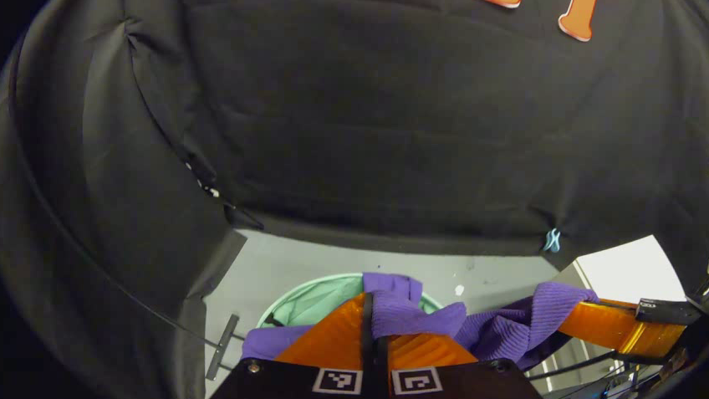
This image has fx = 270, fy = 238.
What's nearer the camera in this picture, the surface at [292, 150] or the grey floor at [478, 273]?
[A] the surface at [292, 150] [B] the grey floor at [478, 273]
A

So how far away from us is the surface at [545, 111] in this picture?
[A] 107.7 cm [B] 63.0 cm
B

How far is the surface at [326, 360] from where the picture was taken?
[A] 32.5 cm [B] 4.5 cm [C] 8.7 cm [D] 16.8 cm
C

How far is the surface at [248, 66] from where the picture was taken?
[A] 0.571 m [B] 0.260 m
A

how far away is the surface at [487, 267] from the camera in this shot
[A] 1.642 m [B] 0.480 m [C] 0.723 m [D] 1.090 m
D

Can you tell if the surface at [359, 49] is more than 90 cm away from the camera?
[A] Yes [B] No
B

